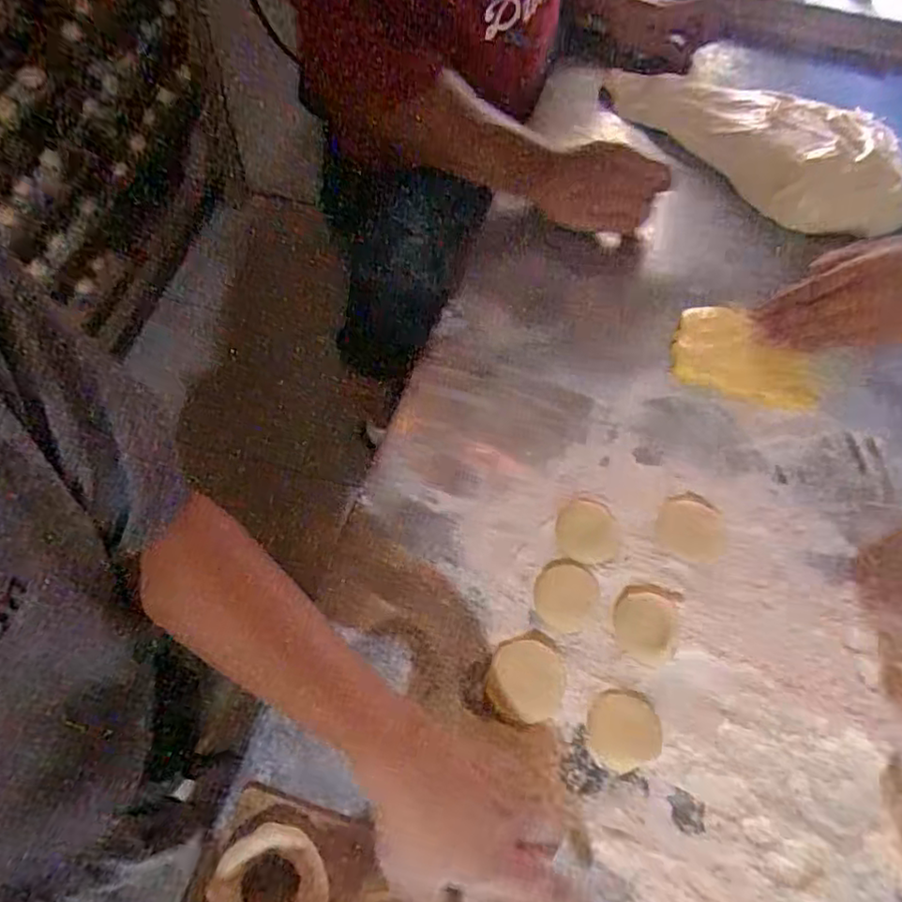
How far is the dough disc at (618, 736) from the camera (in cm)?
47.6
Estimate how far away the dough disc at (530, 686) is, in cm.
49.0
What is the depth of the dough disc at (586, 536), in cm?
54.7
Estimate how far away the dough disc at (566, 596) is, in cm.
51.6
